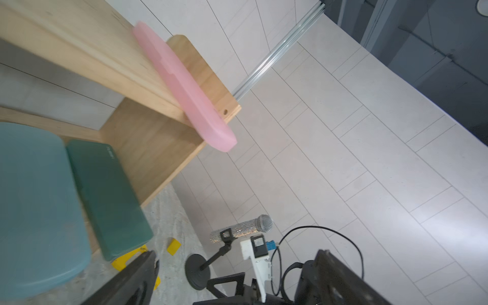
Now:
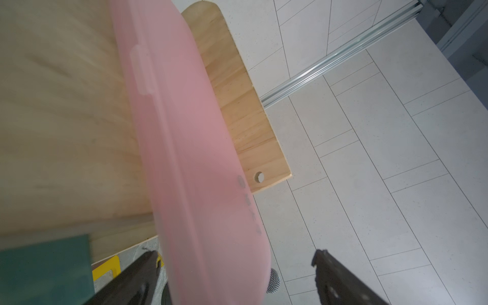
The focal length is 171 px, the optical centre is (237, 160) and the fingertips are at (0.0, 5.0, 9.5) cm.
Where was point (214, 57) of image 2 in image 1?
[189, 63]
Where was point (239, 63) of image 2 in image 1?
[204, 63]
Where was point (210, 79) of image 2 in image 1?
[190, 73]
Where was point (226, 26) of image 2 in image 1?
[192, 45]
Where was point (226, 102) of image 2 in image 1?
[201, 83]
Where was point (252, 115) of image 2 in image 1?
[217, 85]
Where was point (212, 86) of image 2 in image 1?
[192, 76]
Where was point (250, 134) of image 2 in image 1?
[216, 93]
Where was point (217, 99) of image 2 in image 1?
[196, 82]
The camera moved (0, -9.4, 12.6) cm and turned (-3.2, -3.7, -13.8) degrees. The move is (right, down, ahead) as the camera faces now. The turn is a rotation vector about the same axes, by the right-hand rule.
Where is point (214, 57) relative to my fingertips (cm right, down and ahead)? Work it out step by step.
Same point in image 1: (189, 63)
Lens distortion: small, but non-square pixels can throw off triangulation
Depth by eye ≈ 15.5 cm
Right of the camera ≈ -2.1 cm
Down from the camera ≈ -8.7 cm
From the fingertips = (right, down, depth) - fingertips = (-2.1, -8.7, 15.5) - (0.0, 5.0, 9.5) = (-2.1, -13.7, 6.0) cm
Would the fingertips close on that exact spot? no
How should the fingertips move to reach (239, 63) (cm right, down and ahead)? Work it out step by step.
Same point in image 1: (204, 63)
Lens distortion: small, but non-square pixels can throw off triangulation
Depth by eye ≈ 14.7 cm
Right of the camera ≈ 0.2 cm
Down from the camera ≈ -7.8 cm
From the fingertips = (right, down, depth) - fingertips = (0.2, -7.8, 14.7) - (0.0, 5.0, 9.5) = (0.2, -12.8, 5.2) cm
Would the fingertips close on that exact spot? no
